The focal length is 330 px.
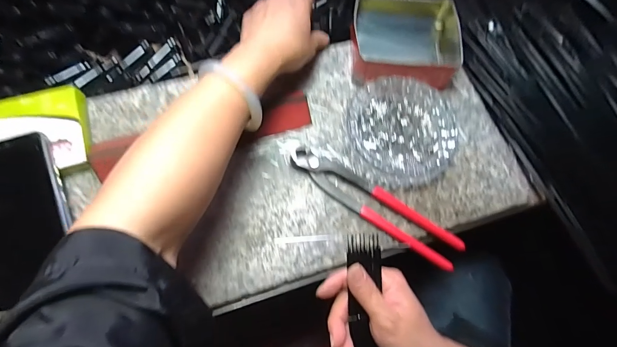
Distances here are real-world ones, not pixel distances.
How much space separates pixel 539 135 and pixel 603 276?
0.528 feet

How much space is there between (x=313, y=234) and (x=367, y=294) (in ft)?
0.27

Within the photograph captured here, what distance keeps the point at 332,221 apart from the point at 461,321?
242 millimetres

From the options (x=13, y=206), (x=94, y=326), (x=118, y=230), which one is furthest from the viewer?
(x=13, y=206)

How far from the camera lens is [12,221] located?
0.31m

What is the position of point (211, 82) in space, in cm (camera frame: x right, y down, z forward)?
(-7.9, -7.4, 27.0)

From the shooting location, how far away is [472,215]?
1.183ft

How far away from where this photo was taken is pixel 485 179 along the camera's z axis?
376mm

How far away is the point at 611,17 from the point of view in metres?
0.40

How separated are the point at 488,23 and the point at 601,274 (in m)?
0.31

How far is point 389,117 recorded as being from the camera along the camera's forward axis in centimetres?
38.3

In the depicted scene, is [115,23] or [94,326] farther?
[115,23]

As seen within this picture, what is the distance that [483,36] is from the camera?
410 millimetres

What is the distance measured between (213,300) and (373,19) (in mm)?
373

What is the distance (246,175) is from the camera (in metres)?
0.36

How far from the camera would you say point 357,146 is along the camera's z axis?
1.225 feet

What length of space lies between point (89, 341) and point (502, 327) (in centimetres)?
48.3

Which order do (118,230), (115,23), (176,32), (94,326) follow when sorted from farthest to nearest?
(176,32), (115,23), (118,230), (94,326)

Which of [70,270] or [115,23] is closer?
[70,270]

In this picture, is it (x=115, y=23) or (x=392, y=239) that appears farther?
(x=115, y=23)

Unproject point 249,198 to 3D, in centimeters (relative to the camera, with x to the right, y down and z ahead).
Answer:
(-6.2, 2.7, 34.9)

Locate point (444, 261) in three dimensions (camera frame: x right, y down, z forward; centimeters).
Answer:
(13.5, 8.8, 33.0)

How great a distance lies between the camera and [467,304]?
17.52 inches
